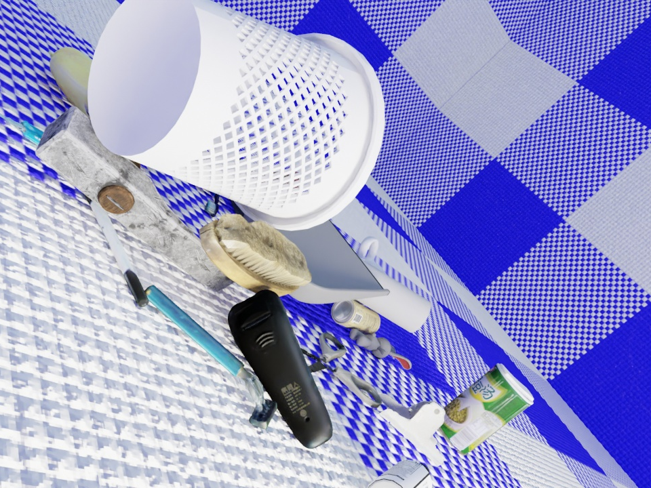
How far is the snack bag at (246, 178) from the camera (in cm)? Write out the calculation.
Edge pixels: (182, 173), (310, 184)
Real size parallel to the image plane: about 17.4 cm
Apparent size = sqrt((310 - 182)^2 + (184 - 173)^2) = 128 px
Focal length: about 620 px
Distance = focal length * real size / apparent size = 620 * 17.4 / 128 = 84.3 cm
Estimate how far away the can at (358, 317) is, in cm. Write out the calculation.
Edge pixels: (331, 308), (380, 323)
Real size parallel to the image plane: about 7.2 cm
Apparent size = sqrt((380 - 331)^2 + (323 - 308)^2) = 51 px
Distance = focal length * real size / apparent size = 620 * 7.2 / 51 = 87.5 cm
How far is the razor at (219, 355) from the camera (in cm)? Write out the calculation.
Edge pixels: (152, 285), (269, 423)
Real size parallel to the image plane: about 14.4 cm
Apparent size = sqrt((269 - 152)^2 + (423 - 285)^2) = 181 px
Distance = focal length * real size / apparent size = 620 * 14.4 / 181 = 49.3 cm
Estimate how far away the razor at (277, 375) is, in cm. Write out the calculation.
Edge pixels: (248, 298), (312, 448)
Real size parallel to the image plane: about 14.4 cm
Apparent size = sqrt((312 - 248)^2 + (448 - 298)^2) = 163 px
Distance = focal length * real size / apparent size = 620 * 14.4 / 163 = 54.8 cm
